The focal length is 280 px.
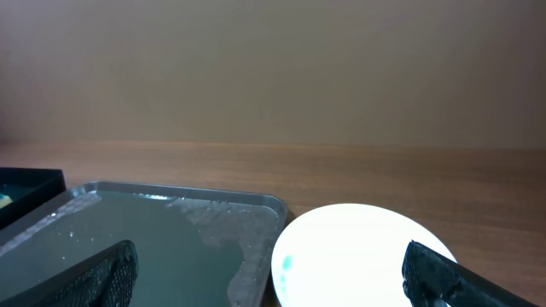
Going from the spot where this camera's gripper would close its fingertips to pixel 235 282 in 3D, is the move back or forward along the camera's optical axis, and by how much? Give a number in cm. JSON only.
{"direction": "forward", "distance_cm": 21.0}

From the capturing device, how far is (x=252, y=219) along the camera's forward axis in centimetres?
40.2

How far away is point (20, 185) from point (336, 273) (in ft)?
2.03

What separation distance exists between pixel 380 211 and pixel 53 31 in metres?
0.80

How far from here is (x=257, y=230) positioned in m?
0.38

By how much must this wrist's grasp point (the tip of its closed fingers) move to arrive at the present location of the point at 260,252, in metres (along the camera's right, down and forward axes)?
(-0.012, 0.090, 0.248)

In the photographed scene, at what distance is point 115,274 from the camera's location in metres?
0.08

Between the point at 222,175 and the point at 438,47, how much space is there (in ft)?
1.52

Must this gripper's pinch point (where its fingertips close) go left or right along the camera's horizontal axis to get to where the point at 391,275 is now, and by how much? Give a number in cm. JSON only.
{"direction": "right", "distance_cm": 13.0}

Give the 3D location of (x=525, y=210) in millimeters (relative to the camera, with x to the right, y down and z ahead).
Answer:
(354, 80, 381)

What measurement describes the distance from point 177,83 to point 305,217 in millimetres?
454

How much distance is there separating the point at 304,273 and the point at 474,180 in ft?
1.14

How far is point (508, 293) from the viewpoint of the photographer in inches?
2.42

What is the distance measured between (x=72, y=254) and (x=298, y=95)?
470 millimetres

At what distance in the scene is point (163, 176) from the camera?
55.1cm

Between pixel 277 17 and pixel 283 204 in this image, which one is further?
pixel 277 17

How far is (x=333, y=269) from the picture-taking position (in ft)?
1.01

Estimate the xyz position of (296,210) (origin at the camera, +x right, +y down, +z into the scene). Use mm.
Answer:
(39, 87, 418)

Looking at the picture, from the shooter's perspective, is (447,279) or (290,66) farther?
(290,66)

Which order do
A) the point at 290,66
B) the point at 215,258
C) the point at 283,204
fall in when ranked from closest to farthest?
the point at 215,258, the point at 283,204, the point at 290,66

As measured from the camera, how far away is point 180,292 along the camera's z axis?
0.984ft

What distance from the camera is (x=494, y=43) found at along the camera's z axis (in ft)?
1.57

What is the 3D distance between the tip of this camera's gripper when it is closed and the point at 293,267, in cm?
23.5

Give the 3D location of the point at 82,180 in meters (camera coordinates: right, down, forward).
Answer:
(-0.383, 0.057, 0.558)

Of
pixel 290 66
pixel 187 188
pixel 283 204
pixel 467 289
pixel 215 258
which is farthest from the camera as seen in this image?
pixel 290 66

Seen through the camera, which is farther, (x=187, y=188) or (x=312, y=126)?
(x=312, y=126)

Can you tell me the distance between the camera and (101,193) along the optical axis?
500 mm
